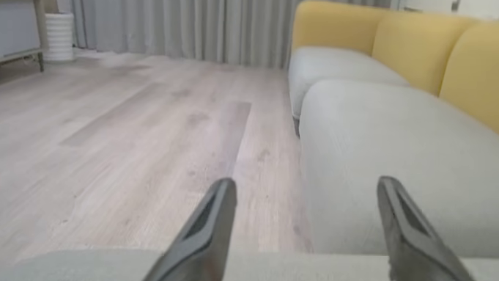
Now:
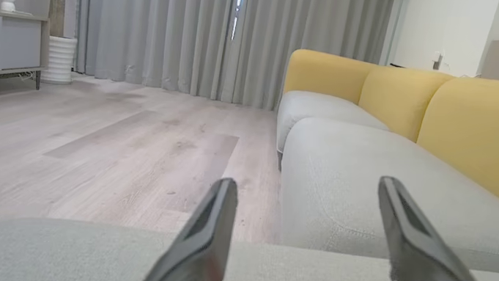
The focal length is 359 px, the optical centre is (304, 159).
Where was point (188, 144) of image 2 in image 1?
[201, 116]
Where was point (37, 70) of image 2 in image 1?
[38, 51]
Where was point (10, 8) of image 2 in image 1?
out of view
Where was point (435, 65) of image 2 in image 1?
[454, 6]
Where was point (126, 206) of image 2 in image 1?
[149, 192]
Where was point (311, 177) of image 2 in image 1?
[338, 156]
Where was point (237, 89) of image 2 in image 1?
[244, 48]
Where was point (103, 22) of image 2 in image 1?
out of view
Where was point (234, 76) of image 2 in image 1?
[238, 35]
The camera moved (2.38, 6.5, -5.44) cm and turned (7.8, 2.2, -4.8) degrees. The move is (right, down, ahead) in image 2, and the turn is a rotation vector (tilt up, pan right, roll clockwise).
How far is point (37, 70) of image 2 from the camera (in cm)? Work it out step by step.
Same point in image 1: (38, 51)
Lens distortion: too large to triangulate
Depth by eye ~ 240.7 cm
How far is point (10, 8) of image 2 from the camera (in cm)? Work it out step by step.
Same point in image 1: out of view, so can't triangulate
Depth by eye ~ 229.2 cm
